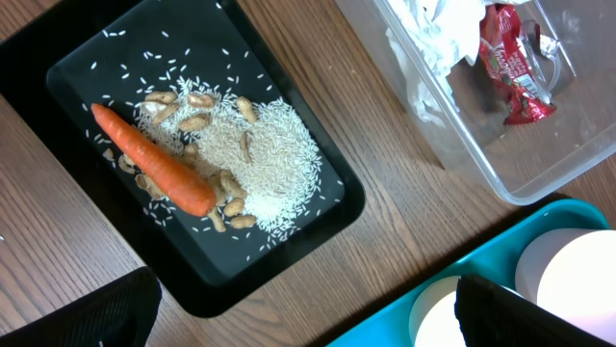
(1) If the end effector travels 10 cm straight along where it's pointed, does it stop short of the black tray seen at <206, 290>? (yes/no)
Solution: Yes.
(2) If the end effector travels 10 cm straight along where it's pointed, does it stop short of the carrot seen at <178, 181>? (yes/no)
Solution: Yes.
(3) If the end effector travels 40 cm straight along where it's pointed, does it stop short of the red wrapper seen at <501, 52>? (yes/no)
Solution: No.
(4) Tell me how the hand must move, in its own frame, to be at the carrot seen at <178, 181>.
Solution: 0.110 m left, 0.049 m down, 0.162 m forward.
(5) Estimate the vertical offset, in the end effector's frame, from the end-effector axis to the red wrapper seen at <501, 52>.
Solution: 0.050 m up.
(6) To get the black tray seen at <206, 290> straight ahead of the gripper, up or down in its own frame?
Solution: Down.
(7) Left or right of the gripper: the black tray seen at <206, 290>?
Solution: Left.
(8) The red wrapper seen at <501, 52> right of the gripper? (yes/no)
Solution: Yes.
